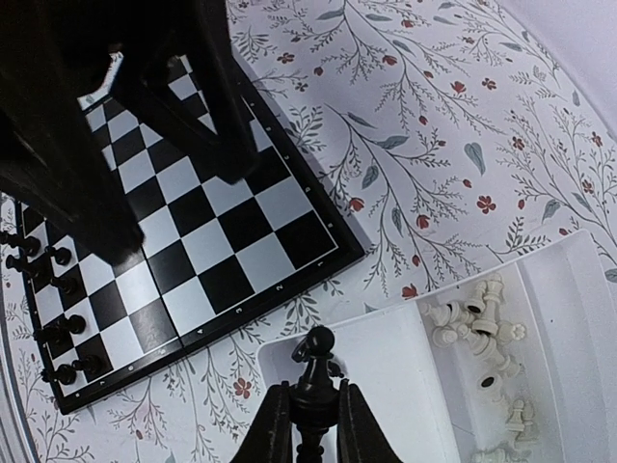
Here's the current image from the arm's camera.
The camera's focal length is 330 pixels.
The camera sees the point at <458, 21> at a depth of 31.7 centimeters.
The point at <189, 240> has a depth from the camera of 22.9 centimeters.
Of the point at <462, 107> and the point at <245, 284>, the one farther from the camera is the point at <462, 107>.
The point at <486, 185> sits 24.9 centimeters from the camera.
